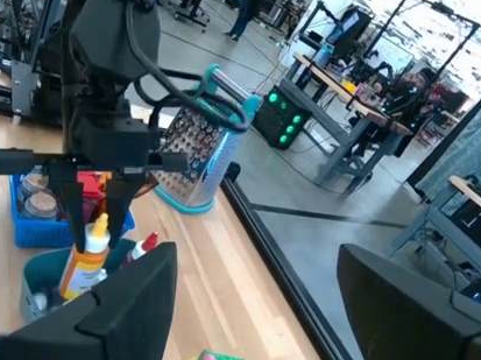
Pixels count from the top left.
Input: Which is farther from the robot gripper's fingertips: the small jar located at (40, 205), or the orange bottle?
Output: The small jar
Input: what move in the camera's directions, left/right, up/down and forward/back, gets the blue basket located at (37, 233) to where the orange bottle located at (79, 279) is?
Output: Right 7.8cm, then down 4.0cm, then back 6.9cm
